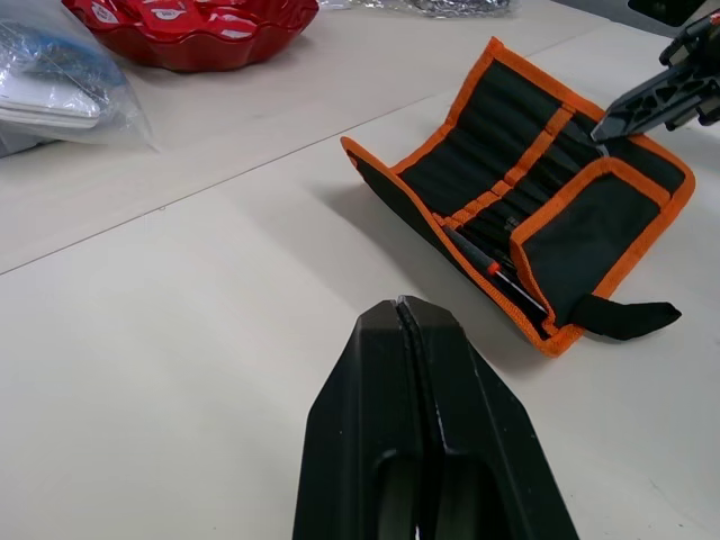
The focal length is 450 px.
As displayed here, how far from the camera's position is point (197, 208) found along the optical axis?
28.6cm

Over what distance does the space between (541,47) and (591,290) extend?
0.41 metres

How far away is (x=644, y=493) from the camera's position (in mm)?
173

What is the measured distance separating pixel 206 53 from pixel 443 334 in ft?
1.34

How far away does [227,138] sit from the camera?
1.144ft

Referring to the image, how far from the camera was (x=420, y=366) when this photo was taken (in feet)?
0.22

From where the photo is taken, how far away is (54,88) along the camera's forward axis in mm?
287

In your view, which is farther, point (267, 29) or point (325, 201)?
point (267, 29)

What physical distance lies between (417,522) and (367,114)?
1.204ft

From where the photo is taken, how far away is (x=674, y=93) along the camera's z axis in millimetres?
270

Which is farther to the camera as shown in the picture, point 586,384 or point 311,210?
point 311,210

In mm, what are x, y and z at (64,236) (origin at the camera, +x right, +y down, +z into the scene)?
(-175, -19, 261)

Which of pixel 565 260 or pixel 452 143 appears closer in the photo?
pixel 565 260

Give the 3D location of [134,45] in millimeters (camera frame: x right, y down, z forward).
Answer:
(-200, -198, 389)

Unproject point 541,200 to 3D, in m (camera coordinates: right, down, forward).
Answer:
(0.117, -0.044, 0.285)

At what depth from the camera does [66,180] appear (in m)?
0.30

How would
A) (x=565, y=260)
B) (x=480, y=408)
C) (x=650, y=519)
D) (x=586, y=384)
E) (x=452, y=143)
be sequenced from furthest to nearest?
(x=452, y=143) → (x=565, y=260) → (x=586, y=384) → (x=650, y=519) → (x=480, y=408)

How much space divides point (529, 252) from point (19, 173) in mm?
341

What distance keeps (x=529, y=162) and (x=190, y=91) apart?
0.985 ft

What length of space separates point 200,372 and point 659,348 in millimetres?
226

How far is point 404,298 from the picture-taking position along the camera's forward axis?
0.09 metres

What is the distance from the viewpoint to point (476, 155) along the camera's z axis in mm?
313

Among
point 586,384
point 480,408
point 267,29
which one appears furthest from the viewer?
point 267,29
